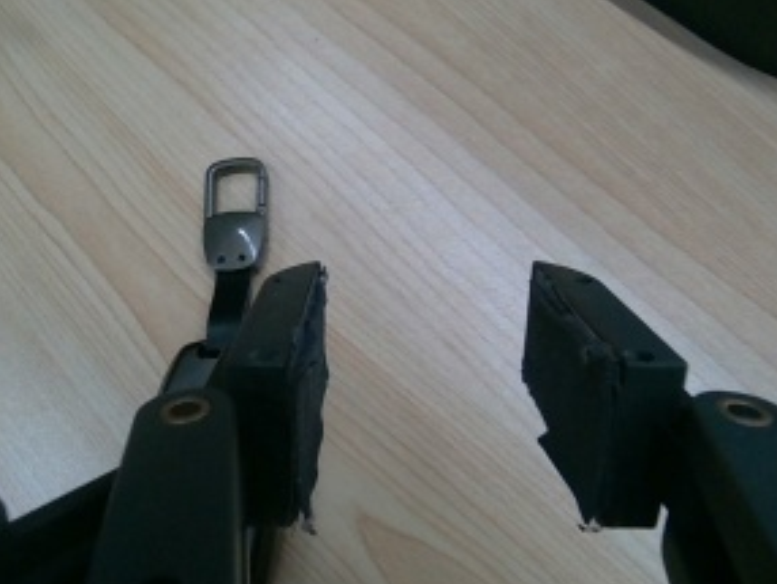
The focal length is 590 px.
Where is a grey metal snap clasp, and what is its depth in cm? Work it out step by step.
Location: (235, 229)
Opposite edges: (205, 214), (264, 214)
Size in pixels = 264 - 205 = 59 px
True size ≈ 2.0 cm
Depth = focal length × true size / size in pixels = 590 × 2.0 / 59 = 20.0 cm
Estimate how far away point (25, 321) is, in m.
0.198
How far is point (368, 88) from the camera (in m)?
0.217
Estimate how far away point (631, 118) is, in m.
0.207
